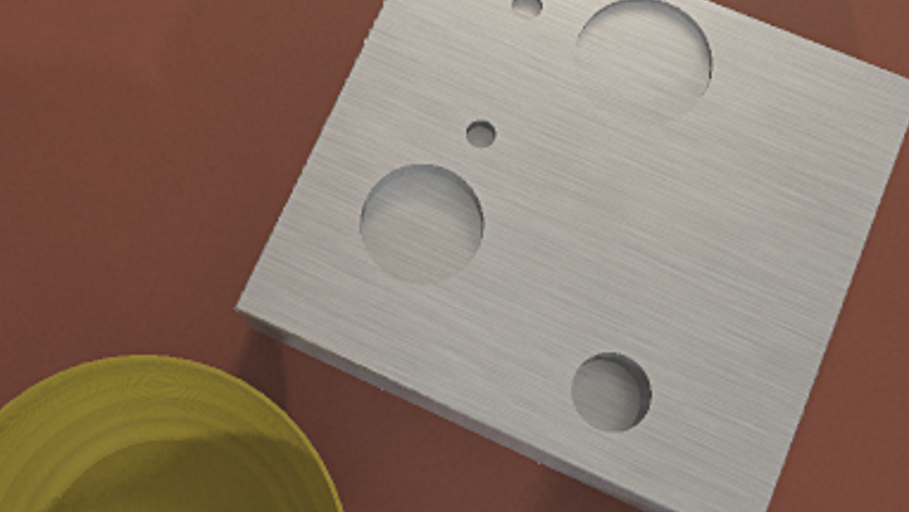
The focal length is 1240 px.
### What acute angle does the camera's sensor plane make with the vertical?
78°

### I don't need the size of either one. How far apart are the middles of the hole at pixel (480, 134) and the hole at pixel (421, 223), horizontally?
3.2 centimeters

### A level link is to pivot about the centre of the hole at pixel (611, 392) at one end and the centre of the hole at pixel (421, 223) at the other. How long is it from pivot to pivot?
7.1 centimeters

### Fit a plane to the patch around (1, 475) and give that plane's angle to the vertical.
27°

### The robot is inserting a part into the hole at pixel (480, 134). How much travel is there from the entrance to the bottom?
0.6 centimeters

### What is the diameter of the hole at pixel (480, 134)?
0.9 centimeters

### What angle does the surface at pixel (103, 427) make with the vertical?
43°

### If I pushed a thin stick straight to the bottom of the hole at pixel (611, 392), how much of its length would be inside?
1.7 centimeters

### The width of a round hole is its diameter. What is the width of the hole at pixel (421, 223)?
3.6 centimeters

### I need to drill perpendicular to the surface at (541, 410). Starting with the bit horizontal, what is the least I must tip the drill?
90°

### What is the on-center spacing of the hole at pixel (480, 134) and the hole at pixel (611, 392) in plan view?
8.3 centimeters

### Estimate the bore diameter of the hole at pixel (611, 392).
2.2 centimeters

